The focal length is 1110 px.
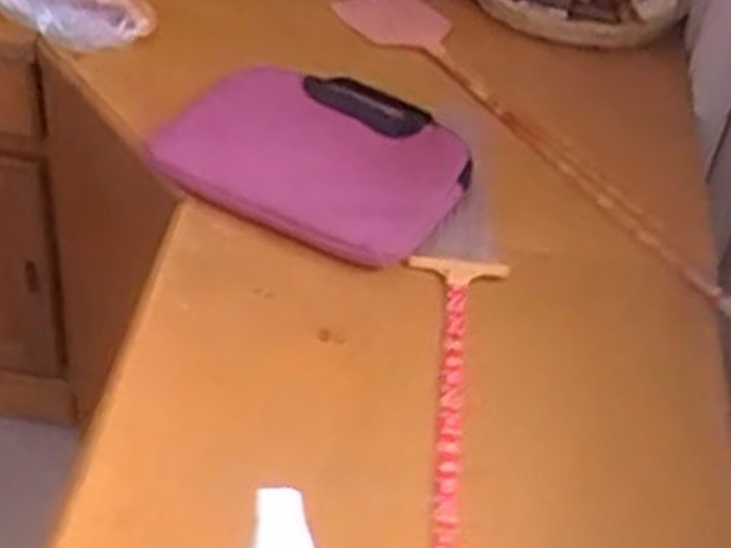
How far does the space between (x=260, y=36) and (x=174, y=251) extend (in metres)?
0.504

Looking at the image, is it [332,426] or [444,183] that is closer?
[332,426]

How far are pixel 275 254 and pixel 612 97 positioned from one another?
0.502 meters

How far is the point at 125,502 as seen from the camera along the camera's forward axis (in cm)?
77.8

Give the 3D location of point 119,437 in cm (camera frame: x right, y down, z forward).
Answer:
(-18.4, 12.2, 81.5)

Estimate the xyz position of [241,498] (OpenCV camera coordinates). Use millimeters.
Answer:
(-90, 163, 795)

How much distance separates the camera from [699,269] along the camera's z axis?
1042 mm

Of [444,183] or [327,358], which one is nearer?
[327,358]

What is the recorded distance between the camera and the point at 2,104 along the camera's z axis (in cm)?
129.5

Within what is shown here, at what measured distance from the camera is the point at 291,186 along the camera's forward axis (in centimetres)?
103.4

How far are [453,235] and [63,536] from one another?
50.3 cm

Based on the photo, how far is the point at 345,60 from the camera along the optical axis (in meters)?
1.335

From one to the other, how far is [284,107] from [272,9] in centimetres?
31.4

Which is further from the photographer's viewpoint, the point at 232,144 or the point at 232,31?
the point at 232,31

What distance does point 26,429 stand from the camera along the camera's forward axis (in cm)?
155.7

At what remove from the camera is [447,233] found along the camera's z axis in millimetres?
1096

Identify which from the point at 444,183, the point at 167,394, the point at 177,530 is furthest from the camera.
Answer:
the point at 444,183

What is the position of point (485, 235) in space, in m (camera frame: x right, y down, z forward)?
(0.114, -0.036, 1.087)

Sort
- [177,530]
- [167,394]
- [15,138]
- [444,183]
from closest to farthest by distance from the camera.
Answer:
[177,530]
[167,394]
[444,183]
[15,138]

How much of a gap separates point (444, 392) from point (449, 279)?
14.5 cm

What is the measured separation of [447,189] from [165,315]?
29.5cm

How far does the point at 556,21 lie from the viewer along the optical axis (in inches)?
52.04

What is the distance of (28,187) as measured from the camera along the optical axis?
1.329 m
